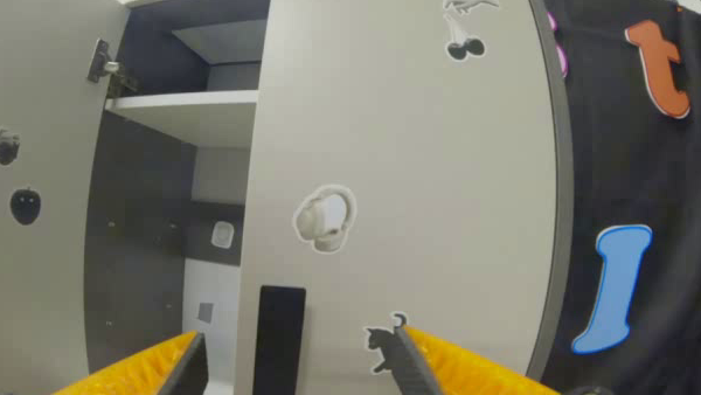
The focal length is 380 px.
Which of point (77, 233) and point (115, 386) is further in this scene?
point (77, 233)

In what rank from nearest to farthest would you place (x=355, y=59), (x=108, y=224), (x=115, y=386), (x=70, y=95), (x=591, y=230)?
(x=115, y=386) → (x=355, y=59) → (x=70, y=95) → (x=108, y=224) → (x=591, y=230)

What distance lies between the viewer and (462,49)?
282mm

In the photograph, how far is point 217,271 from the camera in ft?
2.08

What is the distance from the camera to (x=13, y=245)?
0.26 meters

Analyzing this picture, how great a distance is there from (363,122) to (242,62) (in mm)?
479

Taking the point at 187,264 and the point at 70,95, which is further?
the point at 187,264

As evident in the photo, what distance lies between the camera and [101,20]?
1.076 ft

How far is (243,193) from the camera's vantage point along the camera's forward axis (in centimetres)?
64.8

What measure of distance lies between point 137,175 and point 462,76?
0.44 meters

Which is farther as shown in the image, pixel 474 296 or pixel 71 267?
pixel 71 267

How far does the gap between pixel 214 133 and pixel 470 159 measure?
40.2 cm

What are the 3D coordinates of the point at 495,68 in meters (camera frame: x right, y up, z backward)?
(0.127, 0.120, -0.285)

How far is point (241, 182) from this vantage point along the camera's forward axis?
2.124ft

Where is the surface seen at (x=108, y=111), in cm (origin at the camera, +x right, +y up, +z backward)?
(-30.5, 12.3, -39.2)

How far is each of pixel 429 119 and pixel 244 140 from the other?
0.38 m

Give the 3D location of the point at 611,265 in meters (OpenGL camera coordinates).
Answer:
(0.531, -0.160, -0.615)

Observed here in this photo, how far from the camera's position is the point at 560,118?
0.950ft

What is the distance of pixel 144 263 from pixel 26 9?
428mm

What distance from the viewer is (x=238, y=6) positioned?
0.40m

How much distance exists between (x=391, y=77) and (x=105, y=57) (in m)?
0.34

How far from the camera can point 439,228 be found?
274 mm

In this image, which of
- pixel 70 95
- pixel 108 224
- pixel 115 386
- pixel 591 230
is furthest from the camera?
pixel 591 230
